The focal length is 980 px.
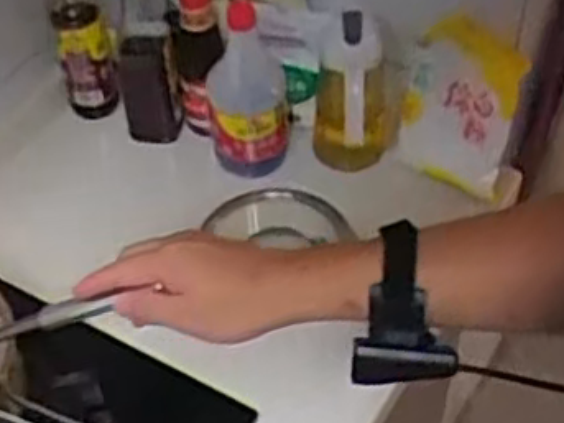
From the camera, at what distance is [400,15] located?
1214 millimetres

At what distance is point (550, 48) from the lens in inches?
48.33

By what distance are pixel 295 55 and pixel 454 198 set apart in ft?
0.894

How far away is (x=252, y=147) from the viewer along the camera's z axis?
46.72 inches

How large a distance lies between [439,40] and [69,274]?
609mm

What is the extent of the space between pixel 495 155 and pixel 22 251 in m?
0.628

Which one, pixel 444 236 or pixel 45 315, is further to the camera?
pixel 45 315

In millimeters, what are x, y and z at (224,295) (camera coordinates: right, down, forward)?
(-38, 56, 650)

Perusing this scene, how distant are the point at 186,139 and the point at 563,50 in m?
0.492

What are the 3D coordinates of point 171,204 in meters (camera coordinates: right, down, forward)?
(-0.156, -0.009, 1.380)

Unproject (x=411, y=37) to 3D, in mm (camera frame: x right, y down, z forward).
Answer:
(162, -218, 1239)

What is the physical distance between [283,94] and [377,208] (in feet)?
0.607

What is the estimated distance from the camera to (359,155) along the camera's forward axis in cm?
124.9

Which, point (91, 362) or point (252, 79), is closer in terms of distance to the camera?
point (91, 362)

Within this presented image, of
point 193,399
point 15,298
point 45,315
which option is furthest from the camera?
point 15,298

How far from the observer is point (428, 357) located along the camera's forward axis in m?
0.666

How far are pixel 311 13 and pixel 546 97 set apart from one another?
328 millimetres

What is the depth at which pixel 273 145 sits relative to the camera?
3.991 feet

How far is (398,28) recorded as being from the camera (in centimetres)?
122.1

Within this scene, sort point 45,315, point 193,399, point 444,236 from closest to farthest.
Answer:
point 444,236 < point 45,315 < point 193,399

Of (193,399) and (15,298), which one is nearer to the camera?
(193,399)

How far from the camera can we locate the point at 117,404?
3.096ft

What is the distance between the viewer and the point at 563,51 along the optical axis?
48.71 inches
